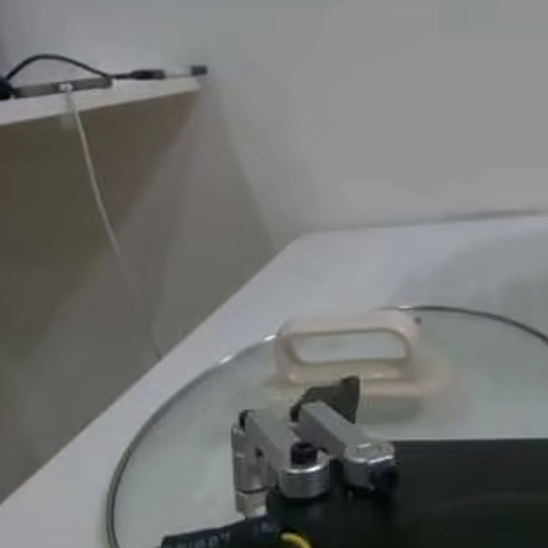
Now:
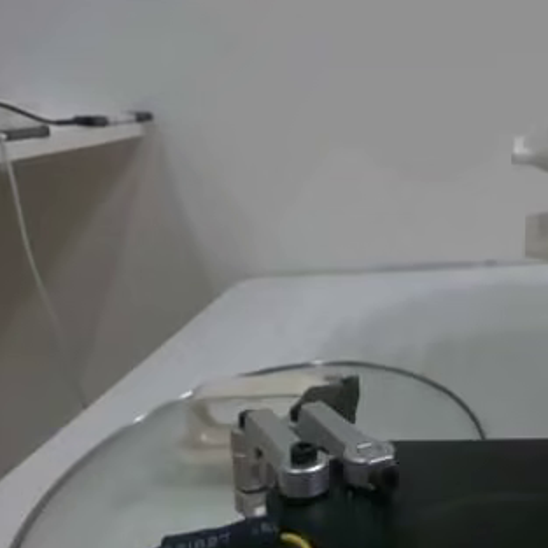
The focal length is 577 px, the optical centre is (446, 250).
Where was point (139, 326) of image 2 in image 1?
[203, 283]
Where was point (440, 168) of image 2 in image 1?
[504, 109]
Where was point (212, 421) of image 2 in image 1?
[299, 360]
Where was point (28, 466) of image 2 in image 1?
[117, 409]
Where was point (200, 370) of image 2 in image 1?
[273, 317]
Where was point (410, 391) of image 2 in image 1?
[493, 331]
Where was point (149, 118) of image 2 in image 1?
[204, 71]
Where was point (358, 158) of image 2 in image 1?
[418, 102]
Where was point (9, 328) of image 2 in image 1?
[81, 288]
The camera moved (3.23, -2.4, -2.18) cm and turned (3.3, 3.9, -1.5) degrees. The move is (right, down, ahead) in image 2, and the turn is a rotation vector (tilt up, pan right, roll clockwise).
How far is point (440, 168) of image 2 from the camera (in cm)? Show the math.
In image 1: (504, 109)
Lens distortion: small
Corrected for the turn = (504, 109) rotated by (-3.3, -3.9, 1.5) degrees = (467, 145)
Disparity in x = 467 - 440 = 27 px
Pixels from centre = 467 - 446 = 21 px
Depth = (focal length · move right - pixels from centre · move ahead) / disparity = (577 · 3.23 - 21 · (-2.18)) / 27 = (1863.71 - (-45.78)) / 27 = 1909.49 / 27 = 70.7 cm
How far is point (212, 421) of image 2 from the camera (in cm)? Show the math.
In image 1: (299, 360)
Lens distortion: small
Corrected for the turn = (299, 360) rotated by (-3.3, -3.9, 1.5) degrees = (251, 393)
Disparity in x = 251 - 212 = 39 px
Pixels from centre = 251 - 446 = -195 px
Depth = (focal length · move right - pixels from centre · move ahead) / disparity = (577 · 3.23 - (-195) · (-2.18)) / 39 = (1863.71 - 425.1) / 39 = 1438.61 / 39 = 36.9 cm
